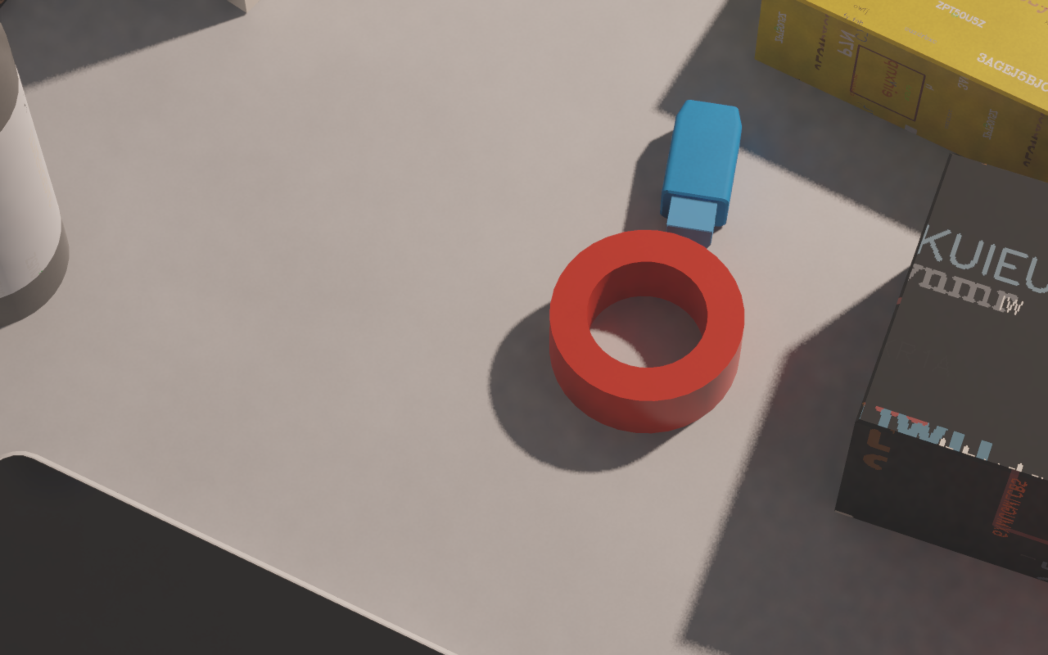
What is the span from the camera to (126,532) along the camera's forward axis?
69.5 centimetres

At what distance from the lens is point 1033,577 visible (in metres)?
0.696

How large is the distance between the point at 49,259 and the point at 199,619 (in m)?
0.111

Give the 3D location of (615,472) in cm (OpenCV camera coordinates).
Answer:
(2.4, 3.8, 71.1)

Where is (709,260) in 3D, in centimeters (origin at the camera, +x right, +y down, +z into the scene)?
(4.9, -1.8, 72.0)

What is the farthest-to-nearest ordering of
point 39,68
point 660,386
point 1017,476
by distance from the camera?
1. point 39,68
2. point 660,386
3. point 1017,476

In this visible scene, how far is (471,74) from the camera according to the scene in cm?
77.1

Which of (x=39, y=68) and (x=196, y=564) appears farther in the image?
(x=39, y=68)

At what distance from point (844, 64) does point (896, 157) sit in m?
0.031

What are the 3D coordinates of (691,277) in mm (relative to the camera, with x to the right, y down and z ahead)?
(45, -13, 717)

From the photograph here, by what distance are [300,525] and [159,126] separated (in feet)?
0.431

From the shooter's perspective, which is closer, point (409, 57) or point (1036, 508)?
point (1036, 508)

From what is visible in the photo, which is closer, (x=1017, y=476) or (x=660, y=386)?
(x=1017, y=476)

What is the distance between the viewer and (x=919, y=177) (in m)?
0.754

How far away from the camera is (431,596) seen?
69.5 cm

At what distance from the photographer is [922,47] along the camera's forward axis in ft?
2.395

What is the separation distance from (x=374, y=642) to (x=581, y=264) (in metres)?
0.117

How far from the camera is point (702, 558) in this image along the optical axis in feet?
2.295

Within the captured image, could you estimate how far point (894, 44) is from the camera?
73.1 cm

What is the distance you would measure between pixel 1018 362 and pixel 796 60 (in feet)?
0.445

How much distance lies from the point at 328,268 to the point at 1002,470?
198 millimetres

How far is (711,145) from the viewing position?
0.743 m

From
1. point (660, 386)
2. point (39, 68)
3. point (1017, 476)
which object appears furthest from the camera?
point (39, 68)
